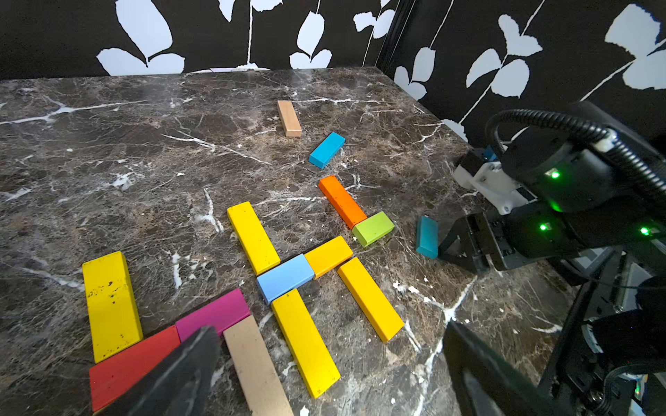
1. Distance, please: fingertips to the teal block. (Unit: meters) Digits only.
0.306
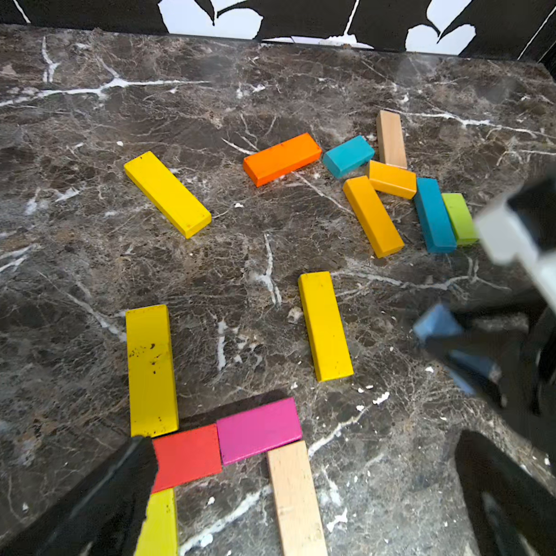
2. Distance, please: fingertips to the pink bar located at (258, 428). (Unit: meters) Digits only.
0.152
